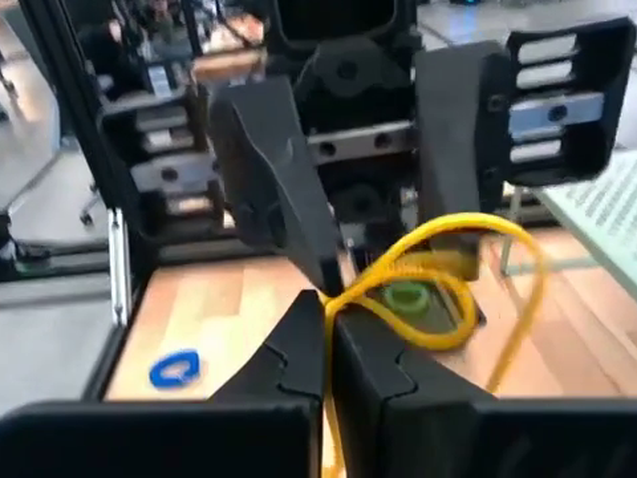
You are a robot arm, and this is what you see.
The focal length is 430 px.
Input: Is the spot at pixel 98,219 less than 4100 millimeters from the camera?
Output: yes
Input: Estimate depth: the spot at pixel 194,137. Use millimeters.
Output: 163
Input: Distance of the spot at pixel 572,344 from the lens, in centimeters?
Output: 48
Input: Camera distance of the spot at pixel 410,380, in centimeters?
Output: 6
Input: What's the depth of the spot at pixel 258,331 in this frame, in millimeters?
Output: 526
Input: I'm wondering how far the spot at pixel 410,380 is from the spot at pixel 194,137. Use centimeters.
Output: 13
